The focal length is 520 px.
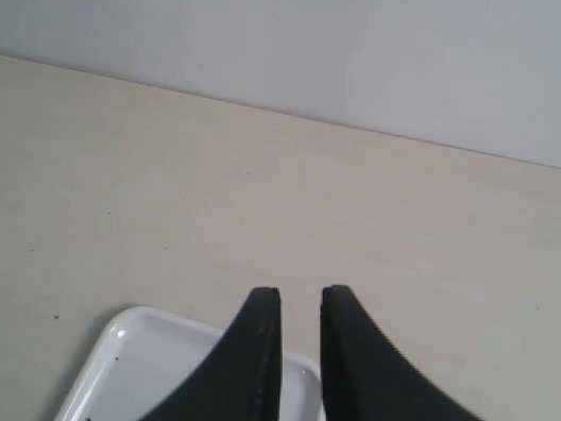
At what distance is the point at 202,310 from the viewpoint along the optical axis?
472 mm

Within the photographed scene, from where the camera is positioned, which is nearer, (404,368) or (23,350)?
(404,368)

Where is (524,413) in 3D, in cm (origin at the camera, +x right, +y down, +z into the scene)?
(19.5, 16.1, 42.7)

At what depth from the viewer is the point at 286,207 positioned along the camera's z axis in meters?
0.531

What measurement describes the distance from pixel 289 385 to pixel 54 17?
0.461 metres

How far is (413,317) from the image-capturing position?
1.536 feet

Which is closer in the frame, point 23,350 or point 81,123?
point 23,350

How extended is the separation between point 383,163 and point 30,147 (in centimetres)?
38.0

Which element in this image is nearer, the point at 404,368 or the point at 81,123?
the point at 404,368

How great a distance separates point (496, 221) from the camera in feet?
1.712

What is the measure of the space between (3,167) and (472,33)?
1.576 feet

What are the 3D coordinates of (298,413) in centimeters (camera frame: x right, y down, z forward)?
(1.4, 15.9, 42.6)

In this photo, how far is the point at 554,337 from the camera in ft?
1.504

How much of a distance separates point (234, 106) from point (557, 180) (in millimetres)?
362

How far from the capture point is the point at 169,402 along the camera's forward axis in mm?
75

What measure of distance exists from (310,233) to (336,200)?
4.7cm

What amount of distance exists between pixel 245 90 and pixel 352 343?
0.527 metres

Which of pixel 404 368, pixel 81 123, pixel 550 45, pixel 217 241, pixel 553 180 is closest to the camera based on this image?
pixel 404 368

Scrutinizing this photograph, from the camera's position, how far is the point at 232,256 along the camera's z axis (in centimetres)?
50.1

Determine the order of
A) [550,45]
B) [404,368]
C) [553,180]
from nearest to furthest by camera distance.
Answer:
[404,368] < [550,45] < [553,180]

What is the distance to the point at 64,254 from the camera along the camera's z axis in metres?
0.502

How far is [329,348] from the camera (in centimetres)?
10.1

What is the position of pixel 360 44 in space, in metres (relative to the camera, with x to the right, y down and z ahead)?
(0.076, -0.158, 0.489)
